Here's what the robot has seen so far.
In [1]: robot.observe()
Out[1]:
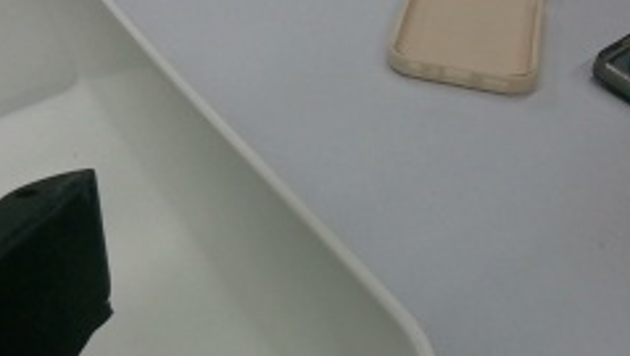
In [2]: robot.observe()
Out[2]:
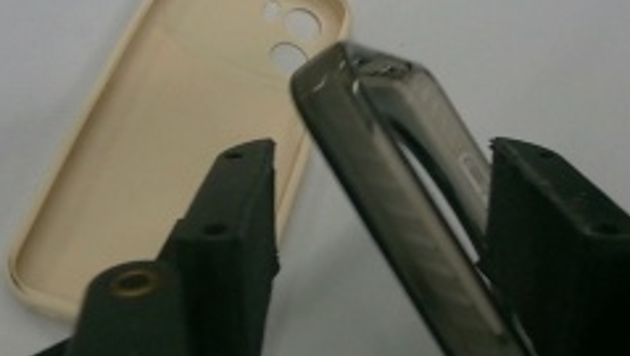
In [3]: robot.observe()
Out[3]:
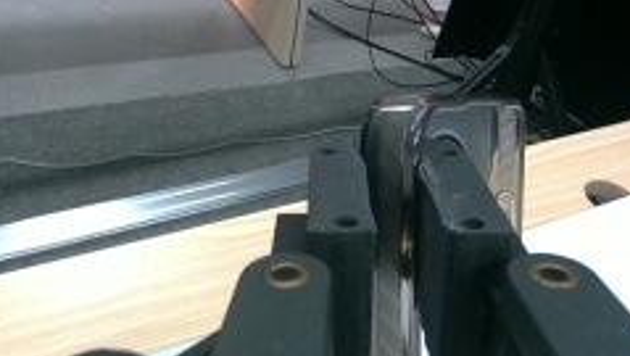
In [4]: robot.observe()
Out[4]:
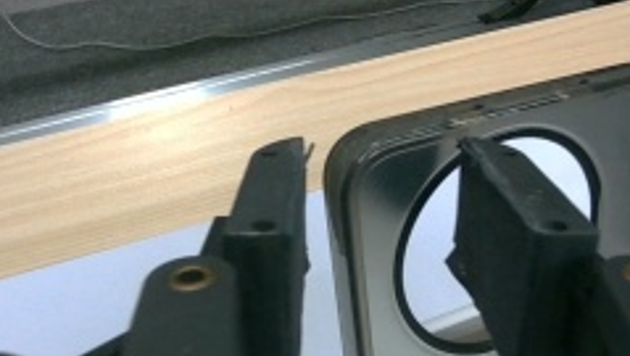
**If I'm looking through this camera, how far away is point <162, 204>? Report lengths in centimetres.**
29 cm

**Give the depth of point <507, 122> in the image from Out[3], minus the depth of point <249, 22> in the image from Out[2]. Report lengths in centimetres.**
-13 cm

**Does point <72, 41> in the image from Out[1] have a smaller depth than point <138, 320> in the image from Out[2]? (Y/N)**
N

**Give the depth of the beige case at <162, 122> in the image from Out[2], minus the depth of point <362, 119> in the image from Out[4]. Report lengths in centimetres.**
-11 cm

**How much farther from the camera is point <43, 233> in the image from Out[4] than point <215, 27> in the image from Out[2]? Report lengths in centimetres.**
4 cm

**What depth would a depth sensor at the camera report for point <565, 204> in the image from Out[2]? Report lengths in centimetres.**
8 cm

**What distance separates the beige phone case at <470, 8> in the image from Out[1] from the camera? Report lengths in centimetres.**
35 cm

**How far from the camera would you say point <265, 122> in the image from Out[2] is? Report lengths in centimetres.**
23 cm

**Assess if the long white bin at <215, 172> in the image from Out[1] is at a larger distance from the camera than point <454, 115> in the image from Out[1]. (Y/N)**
N

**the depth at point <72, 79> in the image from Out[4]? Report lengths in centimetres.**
129 cm

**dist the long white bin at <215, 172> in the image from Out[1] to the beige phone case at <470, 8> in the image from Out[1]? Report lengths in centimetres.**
25 cm

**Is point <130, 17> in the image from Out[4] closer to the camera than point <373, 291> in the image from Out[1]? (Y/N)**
N

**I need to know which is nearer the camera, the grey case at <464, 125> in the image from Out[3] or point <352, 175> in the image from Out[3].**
point <352, 175> in the image from Out[3]

